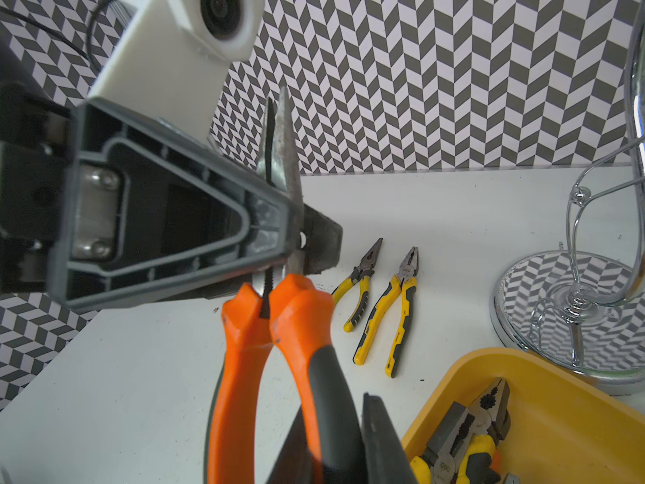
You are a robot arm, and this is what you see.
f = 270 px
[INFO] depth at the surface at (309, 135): 63 cm
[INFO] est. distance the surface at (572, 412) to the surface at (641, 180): 16 cm
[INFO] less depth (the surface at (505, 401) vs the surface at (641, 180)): the surface at (641, 180)
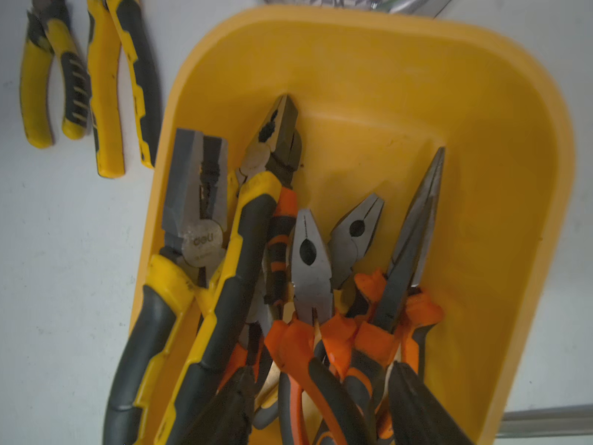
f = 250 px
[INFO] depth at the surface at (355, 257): 14 cm
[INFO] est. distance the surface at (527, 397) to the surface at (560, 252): 8 cm
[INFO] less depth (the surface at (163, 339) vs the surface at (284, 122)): the surface at (163, 339)
